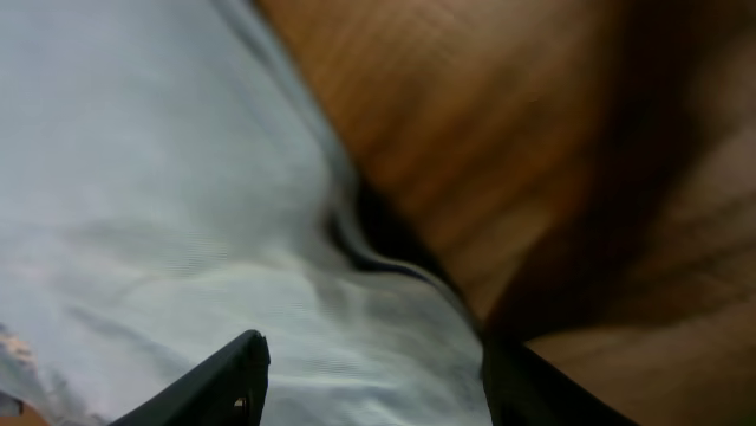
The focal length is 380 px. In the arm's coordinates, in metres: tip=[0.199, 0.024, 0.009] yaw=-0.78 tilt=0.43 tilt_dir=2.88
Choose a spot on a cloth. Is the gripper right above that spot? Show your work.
Cloth: pixel (177, 175)
Spot straight below the gripper: (402, 290)
Gap right in the image ≈ -0.080 m
Gap up in the image ≈ 0.020 m
Image right, in the arm's axes = (cos(yaw), sin(yaw)) = (cos(-0.78), sin(-0.78)) = (0.711, -0.703)
Image up, in the arm's axes = (-sin(yaw), cos(yaw)) = (0.703, 0.711)
Move = gap right × image right + gap up × image up = -0.080 × (0.711, -0.703) + 0.020 × (0.703, 0.711) = (-0.043, 0.070) m
Target = tip + move = (0.199, 0.024) + (-0.043, 0.070) = (0.156, 0.094) m
Length of the move = √((-0.043)² + 0.070²) = 0.082 m
Lined up (within 0.02 m)? 0.082 ≥ 0.02, so no
